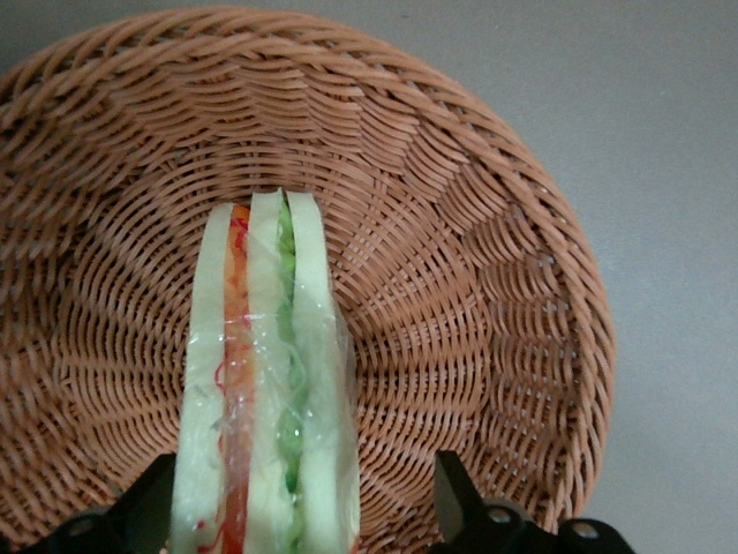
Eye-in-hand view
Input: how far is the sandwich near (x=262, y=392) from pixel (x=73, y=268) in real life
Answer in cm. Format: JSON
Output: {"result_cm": 13.7}
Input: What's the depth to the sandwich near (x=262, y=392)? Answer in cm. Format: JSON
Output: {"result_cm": 13.2}
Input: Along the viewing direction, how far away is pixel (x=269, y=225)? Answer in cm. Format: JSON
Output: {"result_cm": 17.4}
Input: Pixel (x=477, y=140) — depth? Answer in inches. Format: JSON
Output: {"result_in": 6.2}
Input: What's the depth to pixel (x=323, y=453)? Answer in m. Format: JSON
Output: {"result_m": 0.126}
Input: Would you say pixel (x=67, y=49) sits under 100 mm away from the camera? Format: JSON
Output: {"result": false}
